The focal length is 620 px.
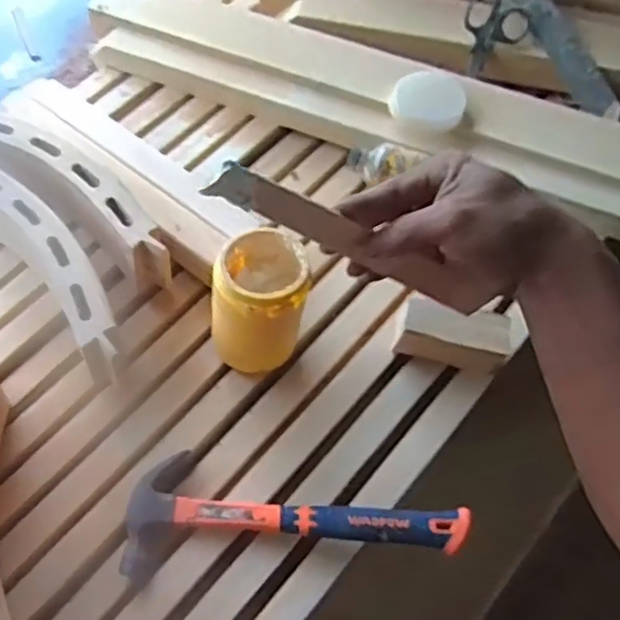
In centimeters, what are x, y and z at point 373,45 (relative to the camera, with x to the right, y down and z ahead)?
(7.0, -36.1, 97.7)

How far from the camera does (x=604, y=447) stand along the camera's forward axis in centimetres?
43.3

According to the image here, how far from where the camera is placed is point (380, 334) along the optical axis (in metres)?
0.751

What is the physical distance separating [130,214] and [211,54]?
14.01 inches

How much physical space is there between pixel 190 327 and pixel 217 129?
1.029 feet

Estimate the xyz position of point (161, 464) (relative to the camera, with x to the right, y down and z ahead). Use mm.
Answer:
(-156, 162, 606)

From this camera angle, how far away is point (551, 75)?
95.6 centimetres

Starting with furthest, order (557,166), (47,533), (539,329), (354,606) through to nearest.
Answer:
(557,166) → (354,606) → (47,533) → (539,329)

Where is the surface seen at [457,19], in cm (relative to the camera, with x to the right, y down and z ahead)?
(18.0, -38.3, 97.8)

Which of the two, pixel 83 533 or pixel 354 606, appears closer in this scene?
pixel 83 533

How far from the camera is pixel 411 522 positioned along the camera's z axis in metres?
0.584

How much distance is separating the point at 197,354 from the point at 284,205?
0.313 metres

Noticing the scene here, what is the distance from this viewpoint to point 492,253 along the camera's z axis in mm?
430

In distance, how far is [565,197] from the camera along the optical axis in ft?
2.910

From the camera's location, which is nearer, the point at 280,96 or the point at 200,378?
the point at 200,378

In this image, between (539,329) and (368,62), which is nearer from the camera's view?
(539,329)

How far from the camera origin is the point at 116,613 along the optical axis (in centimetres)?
53.2

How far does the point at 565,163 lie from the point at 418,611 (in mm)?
571

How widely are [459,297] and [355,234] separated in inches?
4.53

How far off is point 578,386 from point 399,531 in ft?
0.749

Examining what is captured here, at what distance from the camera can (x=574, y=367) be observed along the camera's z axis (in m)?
0.439

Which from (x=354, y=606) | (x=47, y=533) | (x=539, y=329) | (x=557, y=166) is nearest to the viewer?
(x=539, y=329)

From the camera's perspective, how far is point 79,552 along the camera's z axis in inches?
22.44
